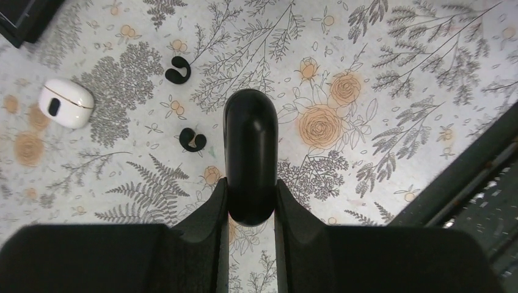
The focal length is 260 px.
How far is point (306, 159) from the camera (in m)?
0.25
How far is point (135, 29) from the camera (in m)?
0.27
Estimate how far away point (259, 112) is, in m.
0.11
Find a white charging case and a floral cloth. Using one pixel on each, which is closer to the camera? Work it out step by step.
White charging case: pixel (65, 99), depth ~ 26.0 cm
Floral cloth: pixel (385, 74), depth ~ 23.6 cm
Compare the depths: 23.6 < 26.0
Answer: floral cloth
